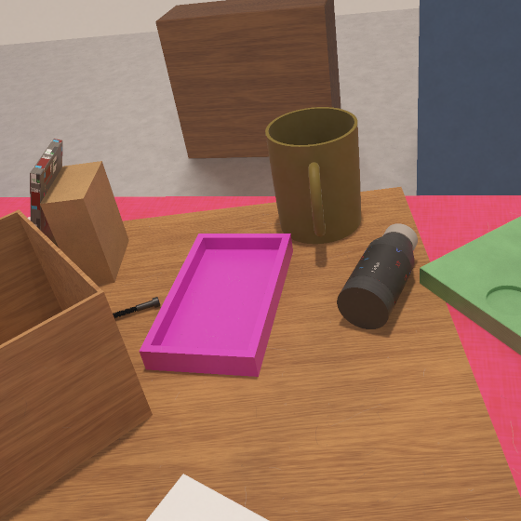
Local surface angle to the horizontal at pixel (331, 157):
90°
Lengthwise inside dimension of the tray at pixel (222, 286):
147 mm
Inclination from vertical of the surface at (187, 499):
90°
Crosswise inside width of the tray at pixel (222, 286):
79 mm
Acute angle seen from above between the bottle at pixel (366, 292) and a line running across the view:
62°
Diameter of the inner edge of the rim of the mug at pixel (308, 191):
80 mm
